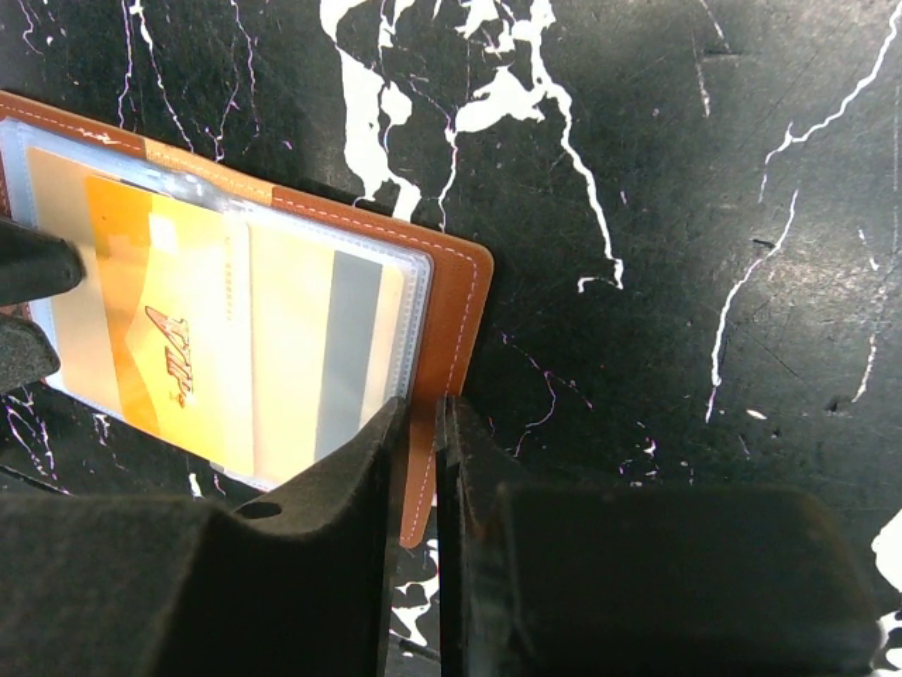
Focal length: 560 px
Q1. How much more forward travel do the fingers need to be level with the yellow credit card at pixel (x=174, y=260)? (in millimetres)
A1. 36 mm

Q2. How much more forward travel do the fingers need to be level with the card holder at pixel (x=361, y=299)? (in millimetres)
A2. 16 mm

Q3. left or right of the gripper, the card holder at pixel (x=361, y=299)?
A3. Left

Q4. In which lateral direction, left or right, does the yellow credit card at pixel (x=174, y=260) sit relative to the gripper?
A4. Left

